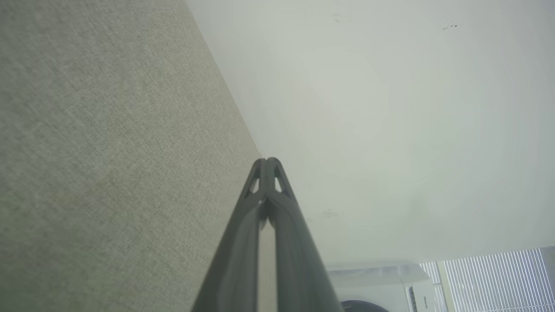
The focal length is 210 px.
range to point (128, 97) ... 166 mm.
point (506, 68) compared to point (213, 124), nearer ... Point (213, 124).
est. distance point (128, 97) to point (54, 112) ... 53 mm.
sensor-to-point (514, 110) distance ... 563 mm.
